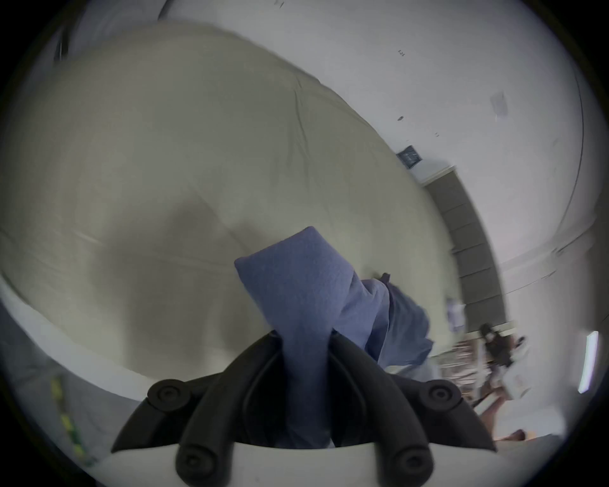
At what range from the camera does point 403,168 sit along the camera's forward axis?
2.458 feet

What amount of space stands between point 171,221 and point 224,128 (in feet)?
0.678

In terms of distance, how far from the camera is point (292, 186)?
0.291 meters

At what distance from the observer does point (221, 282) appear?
0.182 meters

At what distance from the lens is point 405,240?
43.4cm

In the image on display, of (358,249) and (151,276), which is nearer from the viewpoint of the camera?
(151,276)

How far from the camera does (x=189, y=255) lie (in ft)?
0.573

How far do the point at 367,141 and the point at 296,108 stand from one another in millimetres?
328

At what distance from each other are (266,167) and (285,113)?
241mm

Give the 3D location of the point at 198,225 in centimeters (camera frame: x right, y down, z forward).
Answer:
(-12.8, -2.3, 19.2)

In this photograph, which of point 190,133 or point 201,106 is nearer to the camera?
point 190,133

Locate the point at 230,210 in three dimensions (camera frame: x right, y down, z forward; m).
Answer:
(-0.097, -0.044, 0.221)

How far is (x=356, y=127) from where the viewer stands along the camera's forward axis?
63.4 cm

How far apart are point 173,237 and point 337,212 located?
26.4cm

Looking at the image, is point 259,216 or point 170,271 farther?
point 259,216

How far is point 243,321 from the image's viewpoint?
0.178m

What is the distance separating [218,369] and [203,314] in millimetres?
60

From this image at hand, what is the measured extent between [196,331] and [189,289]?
4.4 cm

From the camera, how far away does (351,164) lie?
1.423 ft

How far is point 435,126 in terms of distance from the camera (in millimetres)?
825

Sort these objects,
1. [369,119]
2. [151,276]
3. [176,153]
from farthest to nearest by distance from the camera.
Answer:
1. [369,119]
2. [176,153]
3. [151,276]

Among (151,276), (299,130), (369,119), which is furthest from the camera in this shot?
(369,119)

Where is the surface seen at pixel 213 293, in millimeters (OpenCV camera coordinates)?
(-98, 53, 174)
